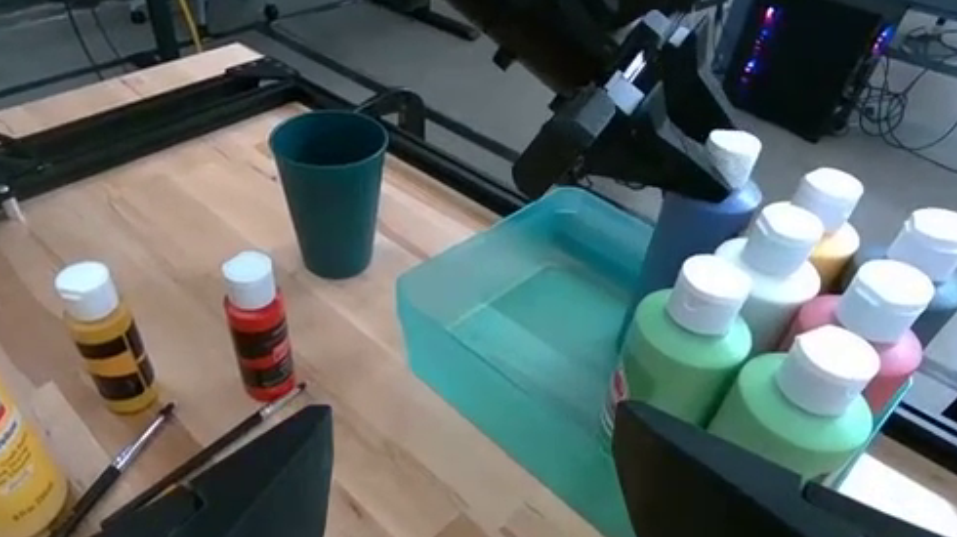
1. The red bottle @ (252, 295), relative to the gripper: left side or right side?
left
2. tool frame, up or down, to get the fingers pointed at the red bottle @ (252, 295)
down
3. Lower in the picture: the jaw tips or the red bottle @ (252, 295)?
The jaw tips
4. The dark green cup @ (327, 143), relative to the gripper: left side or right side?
left
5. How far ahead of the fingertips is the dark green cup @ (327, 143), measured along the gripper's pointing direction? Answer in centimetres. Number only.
39.7
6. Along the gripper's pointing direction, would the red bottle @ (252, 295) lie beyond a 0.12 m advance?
Yes
